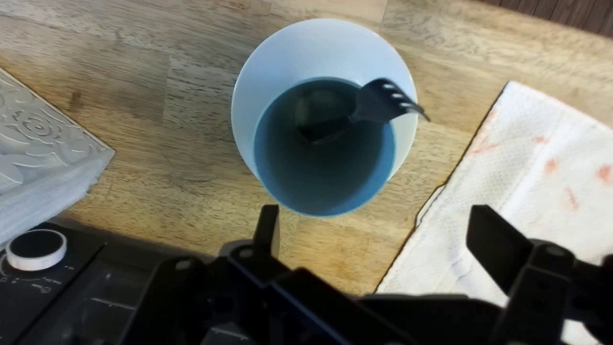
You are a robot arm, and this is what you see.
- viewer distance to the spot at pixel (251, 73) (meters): 0.318
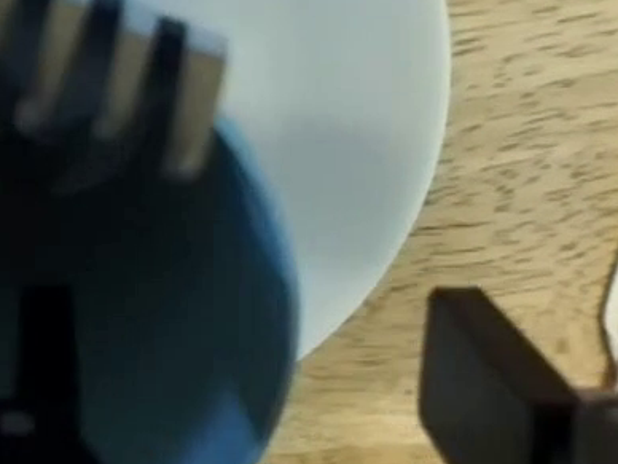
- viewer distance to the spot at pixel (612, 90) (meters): 0.289
